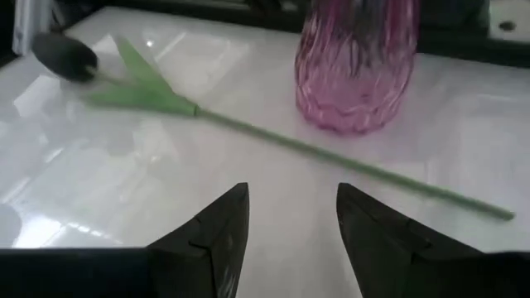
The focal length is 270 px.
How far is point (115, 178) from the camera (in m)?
0.17
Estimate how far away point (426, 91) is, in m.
0.19
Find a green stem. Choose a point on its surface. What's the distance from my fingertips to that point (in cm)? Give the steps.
Where the fingertips would meet: pixel (294, 195), depth: about 10.9 cm
Green stem: pixel (389, 177), depth: about 14.7 cm
Forward = object depth - fingertip depth = 14.7 - 10.9 = 3.8 cm
Right of the fingertips: about 5.6 cm
Down from the fingertips: about -0.3 cm
Straight-line distance = sqrt(forward^2 + right^2 + down^2) = sqrt(3.8^2 + 5.6^2 + (-0.3)^2) = 6.8 cm
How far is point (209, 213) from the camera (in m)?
0.08
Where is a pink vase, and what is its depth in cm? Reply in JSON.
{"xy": [332, 66], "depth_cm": 15.9}
